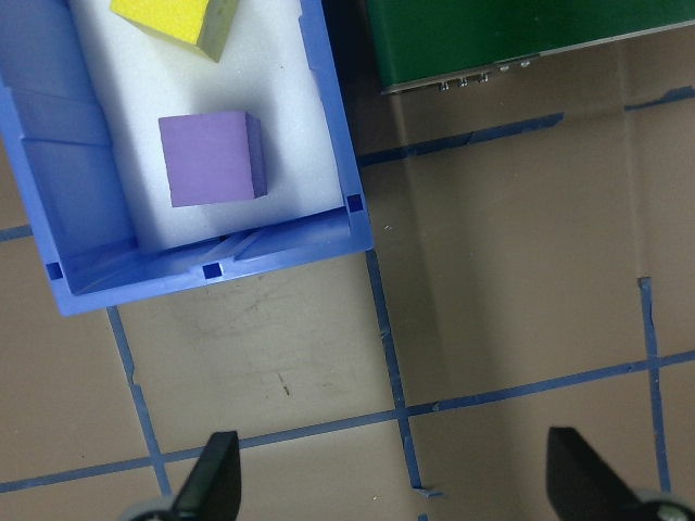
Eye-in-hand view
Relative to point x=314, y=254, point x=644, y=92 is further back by 11.4 centimetres.
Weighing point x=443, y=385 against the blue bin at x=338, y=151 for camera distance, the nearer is the blue bin at x=338, y=151.
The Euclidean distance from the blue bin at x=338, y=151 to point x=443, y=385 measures 26.7 centimetres.
